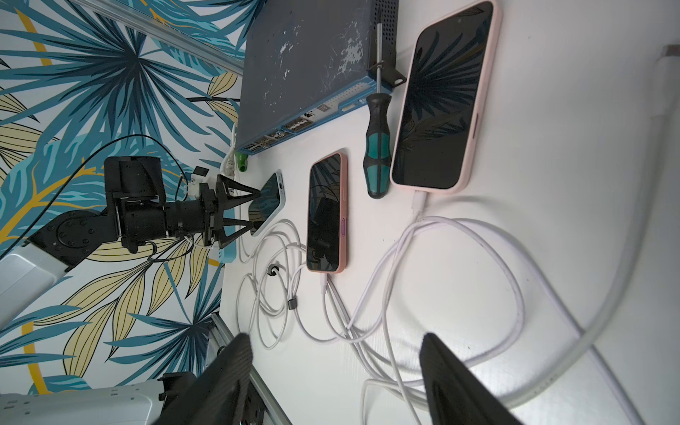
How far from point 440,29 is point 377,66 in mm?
62

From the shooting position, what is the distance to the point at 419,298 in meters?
0.222

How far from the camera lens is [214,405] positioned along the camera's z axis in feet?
0.223

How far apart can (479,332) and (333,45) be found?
32.1 cm

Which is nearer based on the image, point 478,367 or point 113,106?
point 478,367

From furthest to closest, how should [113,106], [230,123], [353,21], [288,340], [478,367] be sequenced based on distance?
[230,123] → [113,106] → [288,340] → [353,21] → [478,367]

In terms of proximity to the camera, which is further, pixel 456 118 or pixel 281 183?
pixel 281 183

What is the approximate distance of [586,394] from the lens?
0.451ft

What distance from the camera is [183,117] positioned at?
0.685 metres

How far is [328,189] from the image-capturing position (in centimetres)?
32.7

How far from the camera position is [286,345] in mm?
389

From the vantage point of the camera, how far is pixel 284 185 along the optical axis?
45.6cm

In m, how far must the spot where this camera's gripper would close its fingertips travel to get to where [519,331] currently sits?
0.145

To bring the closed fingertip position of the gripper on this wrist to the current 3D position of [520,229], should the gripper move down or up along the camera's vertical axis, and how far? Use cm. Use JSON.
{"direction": "up", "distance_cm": 3.7}

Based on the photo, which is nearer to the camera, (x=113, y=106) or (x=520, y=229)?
(x=520, y=229)

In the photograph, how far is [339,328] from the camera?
11.70 inches

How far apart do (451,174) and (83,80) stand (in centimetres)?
81.2

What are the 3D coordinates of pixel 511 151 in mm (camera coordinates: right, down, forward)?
(132, -40, 178)

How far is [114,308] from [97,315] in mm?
33

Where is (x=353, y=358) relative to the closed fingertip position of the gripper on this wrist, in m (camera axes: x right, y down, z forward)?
(0.022, 0.111, 0.181)

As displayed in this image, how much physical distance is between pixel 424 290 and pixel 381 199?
0.099m

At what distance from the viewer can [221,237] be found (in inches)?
13.88

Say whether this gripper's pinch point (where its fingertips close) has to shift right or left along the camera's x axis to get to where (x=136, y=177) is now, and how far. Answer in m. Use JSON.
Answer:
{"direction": "left", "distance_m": 0.235}

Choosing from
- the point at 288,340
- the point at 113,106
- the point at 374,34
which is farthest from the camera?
the point at 113,106

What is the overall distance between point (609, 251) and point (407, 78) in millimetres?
211

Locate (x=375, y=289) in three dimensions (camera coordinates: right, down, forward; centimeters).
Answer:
(4.6, 8.3, 26.3)

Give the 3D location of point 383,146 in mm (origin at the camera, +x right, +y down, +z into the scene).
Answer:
(50, -59, 245)
